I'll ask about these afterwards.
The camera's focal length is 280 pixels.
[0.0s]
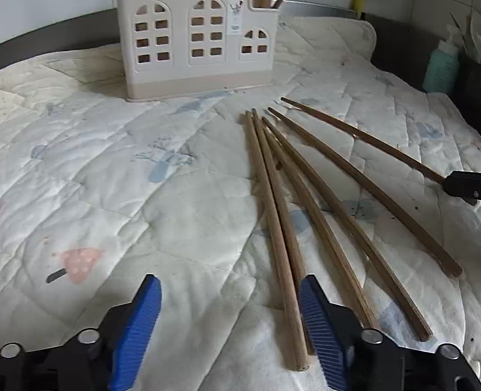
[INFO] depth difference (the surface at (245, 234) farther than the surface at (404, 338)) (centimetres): 5
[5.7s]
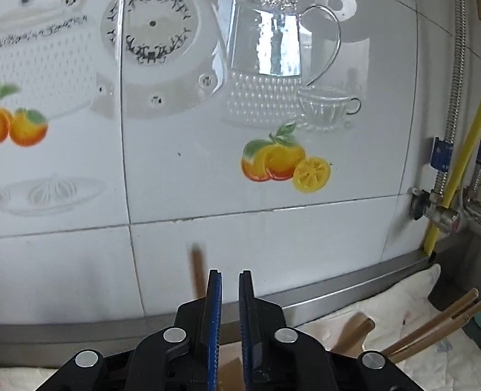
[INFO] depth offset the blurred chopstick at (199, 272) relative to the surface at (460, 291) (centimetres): -20
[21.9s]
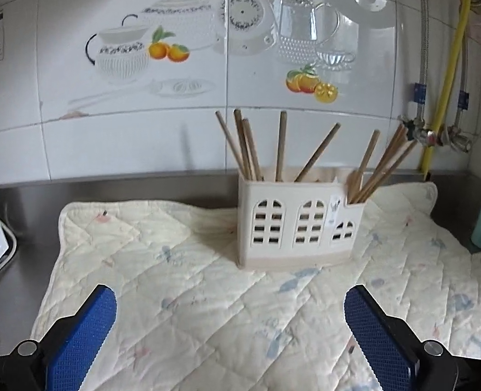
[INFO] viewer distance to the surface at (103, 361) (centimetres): 25
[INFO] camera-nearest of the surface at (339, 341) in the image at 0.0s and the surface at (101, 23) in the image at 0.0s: surface at (339, 341) in the image at 0.0s
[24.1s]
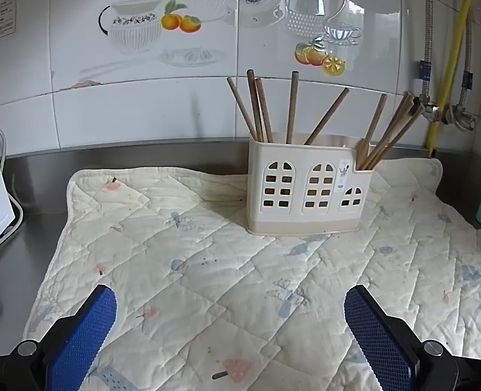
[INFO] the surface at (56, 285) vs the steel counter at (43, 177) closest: surface at (56, 285)
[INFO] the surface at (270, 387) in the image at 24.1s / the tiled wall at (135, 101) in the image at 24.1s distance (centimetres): 45
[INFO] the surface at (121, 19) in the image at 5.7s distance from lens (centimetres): 17
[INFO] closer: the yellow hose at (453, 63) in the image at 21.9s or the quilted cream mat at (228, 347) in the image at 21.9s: quilted cream mat
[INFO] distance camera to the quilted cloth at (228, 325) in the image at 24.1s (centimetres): 27
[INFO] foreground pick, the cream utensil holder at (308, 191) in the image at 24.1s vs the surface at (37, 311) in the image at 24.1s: surface at (37, 311) in the image at 24.1s
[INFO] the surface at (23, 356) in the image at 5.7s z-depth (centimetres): 20
